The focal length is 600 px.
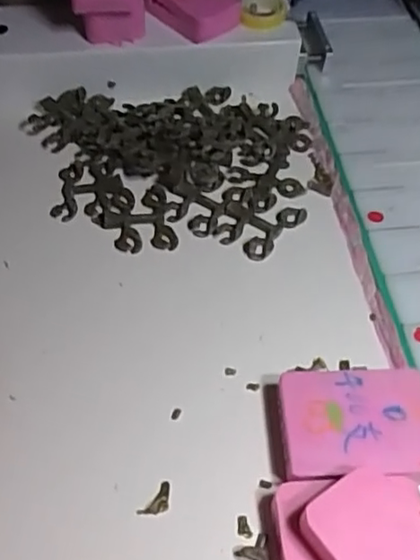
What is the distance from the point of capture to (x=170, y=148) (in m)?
0.44

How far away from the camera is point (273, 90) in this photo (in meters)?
0.52

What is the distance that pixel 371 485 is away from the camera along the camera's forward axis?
0.938ft

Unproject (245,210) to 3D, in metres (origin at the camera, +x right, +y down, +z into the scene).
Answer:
(0.024, -0.048, 0.423)

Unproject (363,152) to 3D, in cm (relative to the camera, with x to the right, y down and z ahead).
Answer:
(11.5, -9.6, 46.5)

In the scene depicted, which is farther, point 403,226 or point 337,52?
point 337,52

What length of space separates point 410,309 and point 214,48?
10.13 inches

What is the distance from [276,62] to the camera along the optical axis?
1.649 ft

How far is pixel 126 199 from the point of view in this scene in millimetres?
431

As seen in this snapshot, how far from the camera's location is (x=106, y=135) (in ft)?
1.51

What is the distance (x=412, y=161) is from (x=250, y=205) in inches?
5.06

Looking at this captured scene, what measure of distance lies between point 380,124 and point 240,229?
15.8 cm

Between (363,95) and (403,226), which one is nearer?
(403,226)

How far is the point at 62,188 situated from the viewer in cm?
44.3

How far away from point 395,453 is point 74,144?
32.3cm

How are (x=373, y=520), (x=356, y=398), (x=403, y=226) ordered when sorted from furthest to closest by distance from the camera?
1. (x=403, y=226)
2. (x=356, y=398)
3. (x=373, y=520)

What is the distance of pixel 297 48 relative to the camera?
496 millimetres

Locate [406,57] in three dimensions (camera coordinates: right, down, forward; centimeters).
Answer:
(16.7, -18.9, 53.5)

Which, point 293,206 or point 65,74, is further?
point 65,74

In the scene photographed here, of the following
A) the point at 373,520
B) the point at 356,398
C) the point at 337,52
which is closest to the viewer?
the point at 373,520

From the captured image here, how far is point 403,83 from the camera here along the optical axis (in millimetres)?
514

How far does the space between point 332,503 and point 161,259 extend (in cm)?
19.8

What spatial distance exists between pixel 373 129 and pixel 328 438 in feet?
0.89
